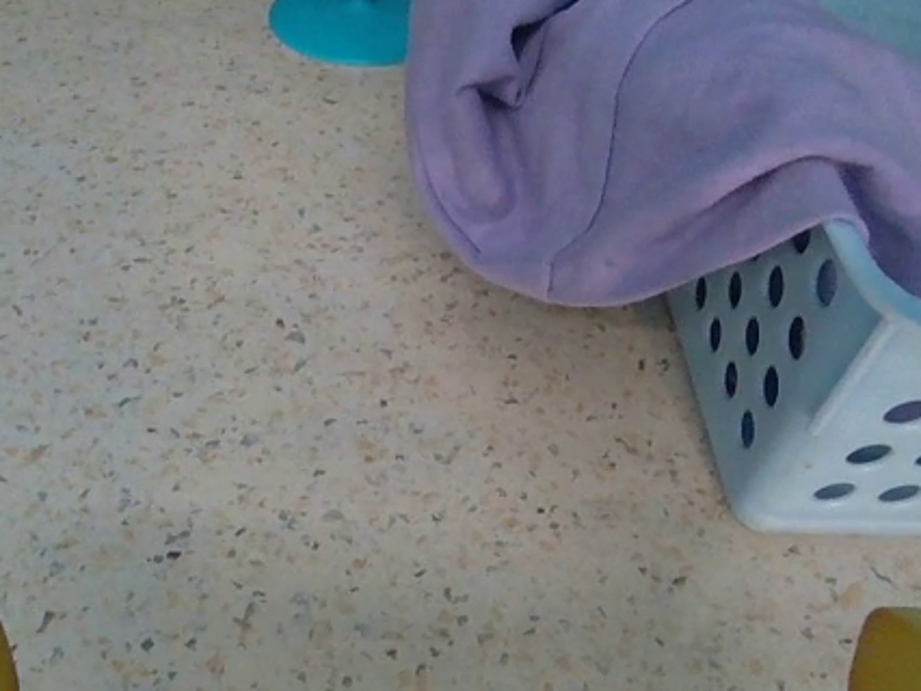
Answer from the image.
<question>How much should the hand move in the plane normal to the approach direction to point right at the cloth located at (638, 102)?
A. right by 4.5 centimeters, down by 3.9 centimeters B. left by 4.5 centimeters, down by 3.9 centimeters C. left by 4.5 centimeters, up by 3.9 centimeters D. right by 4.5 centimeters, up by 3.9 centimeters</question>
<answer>D.</answer>
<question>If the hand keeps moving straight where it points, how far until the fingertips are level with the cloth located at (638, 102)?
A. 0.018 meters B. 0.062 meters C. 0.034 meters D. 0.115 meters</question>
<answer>D.</answer>
